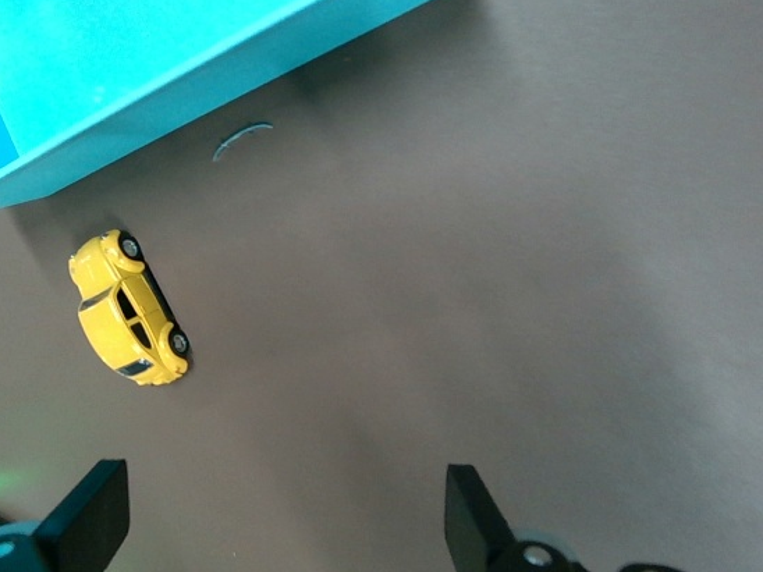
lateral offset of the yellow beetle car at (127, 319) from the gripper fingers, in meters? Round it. 0.11 meters left
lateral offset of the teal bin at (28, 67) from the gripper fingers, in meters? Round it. 0.18 meters left
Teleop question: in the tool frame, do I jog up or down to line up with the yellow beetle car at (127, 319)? up
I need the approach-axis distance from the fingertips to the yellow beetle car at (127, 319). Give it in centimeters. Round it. ~17 centimeters
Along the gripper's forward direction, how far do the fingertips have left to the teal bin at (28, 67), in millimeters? ~192 millimeters
